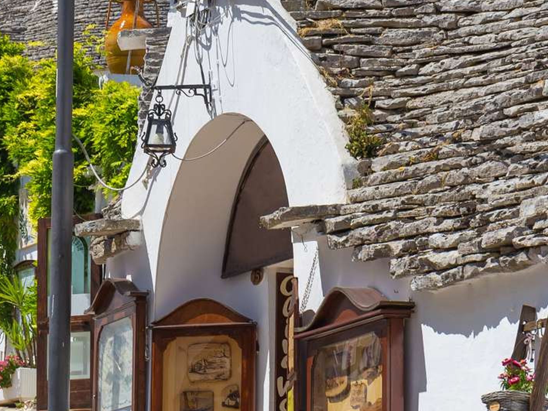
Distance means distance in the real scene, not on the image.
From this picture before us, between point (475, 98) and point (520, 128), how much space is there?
29.2 inches

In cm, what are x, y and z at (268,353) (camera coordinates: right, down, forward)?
(-4, 94, 1133)

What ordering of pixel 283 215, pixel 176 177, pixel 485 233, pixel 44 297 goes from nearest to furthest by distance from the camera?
pixel 485 233, pixel 283 215, pixel 176 177, pixel 44 297

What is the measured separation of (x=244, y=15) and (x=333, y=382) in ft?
8.82

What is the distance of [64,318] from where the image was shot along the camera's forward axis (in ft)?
39.2

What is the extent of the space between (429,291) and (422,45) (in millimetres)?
2258

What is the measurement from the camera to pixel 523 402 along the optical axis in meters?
7.88

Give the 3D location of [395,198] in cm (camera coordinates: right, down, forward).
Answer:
(63, -3, 936)

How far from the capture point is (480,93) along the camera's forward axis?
967cm

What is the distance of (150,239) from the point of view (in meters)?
12.3

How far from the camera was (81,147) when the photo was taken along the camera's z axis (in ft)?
44.4

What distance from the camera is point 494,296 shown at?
8.45 m

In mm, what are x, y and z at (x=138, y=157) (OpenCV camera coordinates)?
(-993, -354, 13056)

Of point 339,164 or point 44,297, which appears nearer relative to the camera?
point 339,164

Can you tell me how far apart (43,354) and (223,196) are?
9498 mm

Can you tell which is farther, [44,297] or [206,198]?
[44,297]

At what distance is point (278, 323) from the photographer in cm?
1136

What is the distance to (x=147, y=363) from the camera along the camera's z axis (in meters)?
11.8

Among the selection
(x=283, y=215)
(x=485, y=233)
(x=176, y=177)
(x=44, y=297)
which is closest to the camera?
(x=485, y=233)

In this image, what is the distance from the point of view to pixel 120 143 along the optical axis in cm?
1963

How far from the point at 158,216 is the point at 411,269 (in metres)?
3.67

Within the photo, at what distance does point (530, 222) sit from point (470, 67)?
2.15 metres

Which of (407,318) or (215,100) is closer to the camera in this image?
(407,318)
